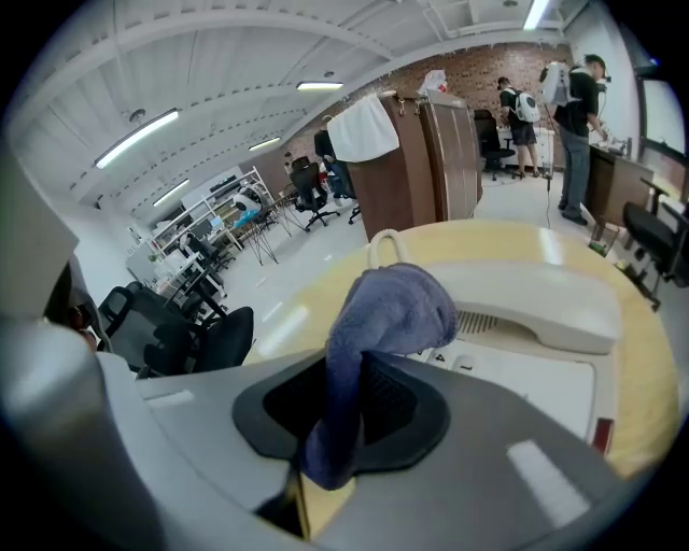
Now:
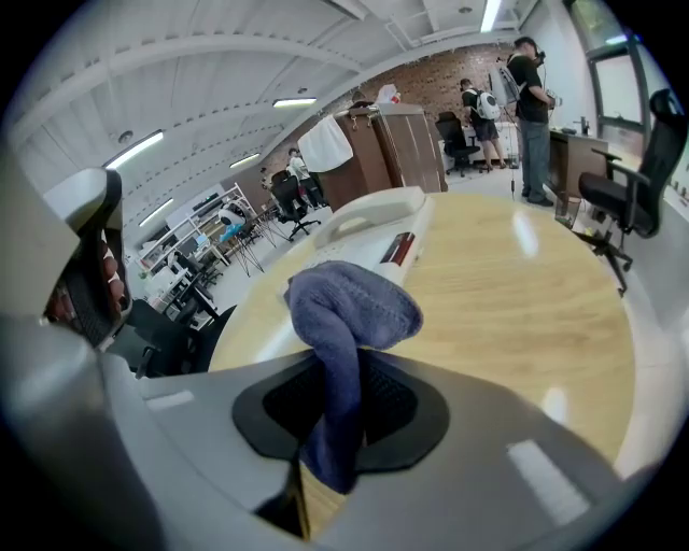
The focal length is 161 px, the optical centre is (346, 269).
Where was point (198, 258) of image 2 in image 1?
[211, 241]
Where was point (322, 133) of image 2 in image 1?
[361, 117]
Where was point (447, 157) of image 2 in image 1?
[480, 158]
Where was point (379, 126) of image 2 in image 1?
[426, 115]
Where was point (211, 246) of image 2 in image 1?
[225, 230]
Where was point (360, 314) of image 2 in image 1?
moved
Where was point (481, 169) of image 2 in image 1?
[514, 175]
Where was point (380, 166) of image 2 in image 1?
[424, 160]
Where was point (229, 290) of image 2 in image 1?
[241, 276]
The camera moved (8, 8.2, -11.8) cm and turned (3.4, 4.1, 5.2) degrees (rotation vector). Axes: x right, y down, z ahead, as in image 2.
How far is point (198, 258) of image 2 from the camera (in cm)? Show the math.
In image 1: (211, 241)
Lens distortion: too large to triangulate
Depth by eye ≈ 312.1 cm
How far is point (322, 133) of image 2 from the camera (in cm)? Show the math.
In image 1: (361, 117)
Lens distortion: too large to triangulate
Depth by eye ≈ 63.1 cm
